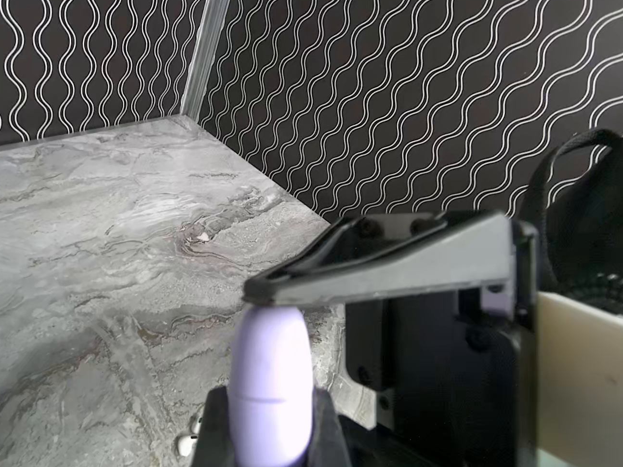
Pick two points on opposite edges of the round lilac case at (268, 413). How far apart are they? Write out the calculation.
Real size ~ 1.8 cm
Edge pixels: (229, 413), (311, 413)
Size in the image = 311 - 229 = 82 px
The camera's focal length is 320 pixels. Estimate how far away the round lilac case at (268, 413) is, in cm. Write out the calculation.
Depth = focal length * real size / size in the image = 320 * 1.8 / 82 = 7.0 cm
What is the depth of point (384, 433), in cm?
13.7
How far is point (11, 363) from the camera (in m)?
0.321
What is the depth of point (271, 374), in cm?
7.2
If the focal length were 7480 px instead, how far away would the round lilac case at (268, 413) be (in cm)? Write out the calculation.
Depth = focal length * real size / size in the image = 7480 * 1.8 / 82 = 164.2 cm
